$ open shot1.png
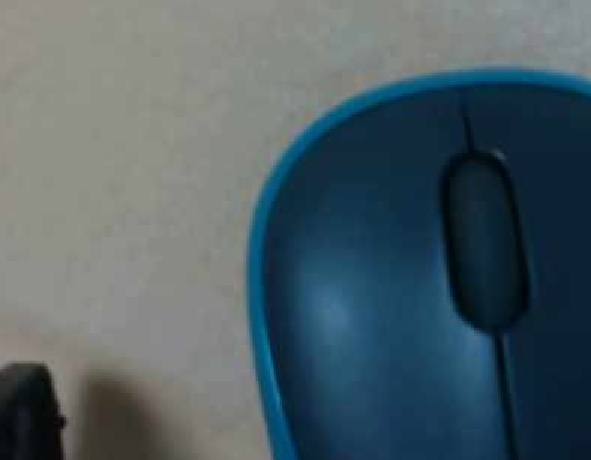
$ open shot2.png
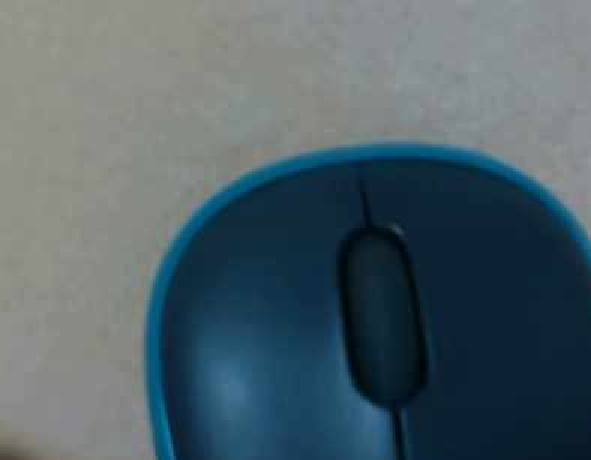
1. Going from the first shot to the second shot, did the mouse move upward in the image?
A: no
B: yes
A: no
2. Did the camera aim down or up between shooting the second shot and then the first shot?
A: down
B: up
A: down
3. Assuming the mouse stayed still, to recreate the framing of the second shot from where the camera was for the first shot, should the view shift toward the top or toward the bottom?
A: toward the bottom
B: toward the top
B: toward the top
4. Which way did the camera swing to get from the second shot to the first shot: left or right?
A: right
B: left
B: left
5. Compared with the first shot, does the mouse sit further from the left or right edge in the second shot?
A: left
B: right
B: right
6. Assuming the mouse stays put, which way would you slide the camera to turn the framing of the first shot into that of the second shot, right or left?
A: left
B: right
B: right
